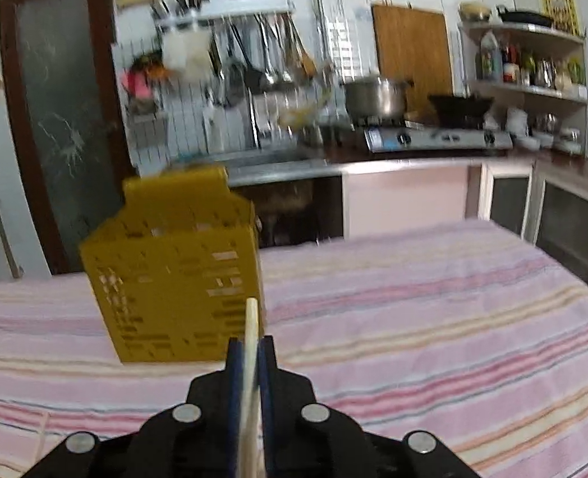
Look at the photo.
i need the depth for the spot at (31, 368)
Maybe 27.4 cm.
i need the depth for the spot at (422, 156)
Maybe 113.5 cm.
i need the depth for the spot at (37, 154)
Maybe 134.6 cm.
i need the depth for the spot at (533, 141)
Maybe 139.7 cm.
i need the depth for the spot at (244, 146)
Maybe 147.4 cm.
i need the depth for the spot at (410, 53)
Maybe 149.8 cm.
